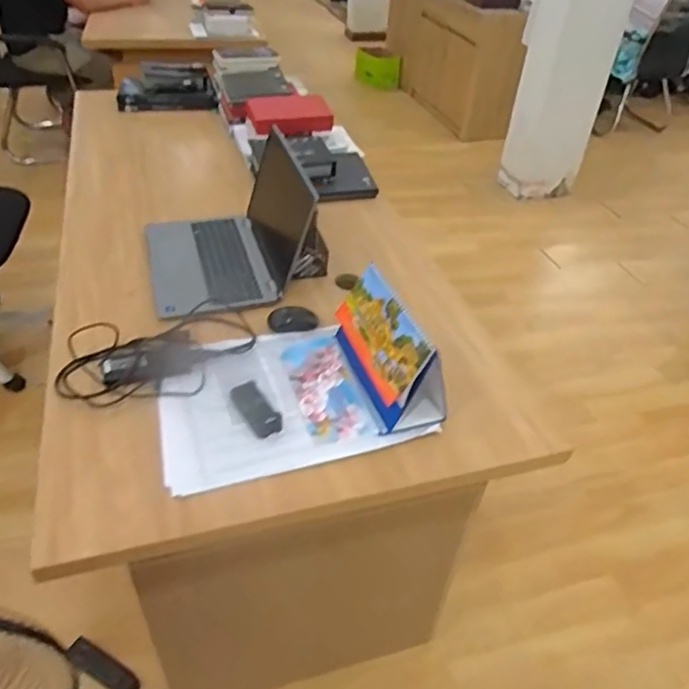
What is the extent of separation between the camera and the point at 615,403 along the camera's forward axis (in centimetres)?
201.4

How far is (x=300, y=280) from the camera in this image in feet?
4.031

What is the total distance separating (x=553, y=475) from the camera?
68.06 inches

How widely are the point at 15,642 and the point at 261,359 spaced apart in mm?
539

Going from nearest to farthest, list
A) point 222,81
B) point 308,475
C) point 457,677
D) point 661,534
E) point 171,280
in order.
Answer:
point 308,475
point 171,280
point 457,677
point 661,534
point 222,81

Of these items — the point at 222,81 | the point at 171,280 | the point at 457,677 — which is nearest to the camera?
the point at 171,280

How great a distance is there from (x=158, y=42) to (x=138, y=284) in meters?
1.811

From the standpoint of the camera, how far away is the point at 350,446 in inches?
35.58

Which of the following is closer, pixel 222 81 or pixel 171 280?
pixel 171 280

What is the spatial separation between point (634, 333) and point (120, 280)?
1923 mm

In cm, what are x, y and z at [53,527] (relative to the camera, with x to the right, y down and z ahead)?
(-38.6, 24.3, 78.8)

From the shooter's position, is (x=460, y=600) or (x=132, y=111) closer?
(x=460, y=600)

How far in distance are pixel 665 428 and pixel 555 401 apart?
1.221ft

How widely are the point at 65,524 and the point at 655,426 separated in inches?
69.94

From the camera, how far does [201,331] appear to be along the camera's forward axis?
3.523ft

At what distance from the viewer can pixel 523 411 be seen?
1.031 m

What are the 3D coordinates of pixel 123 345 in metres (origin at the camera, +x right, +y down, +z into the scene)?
(-0.386, 0.002, 1.039)

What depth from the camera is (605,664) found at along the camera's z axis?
139.4cm

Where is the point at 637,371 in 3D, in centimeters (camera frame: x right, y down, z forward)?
(105.6, 9.8, 214.4)

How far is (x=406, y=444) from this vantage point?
2.995 feet

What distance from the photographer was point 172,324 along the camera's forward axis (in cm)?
109.5

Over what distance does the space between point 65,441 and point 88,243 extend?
1.791 ft

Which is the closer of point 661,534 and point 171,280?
point 171,280
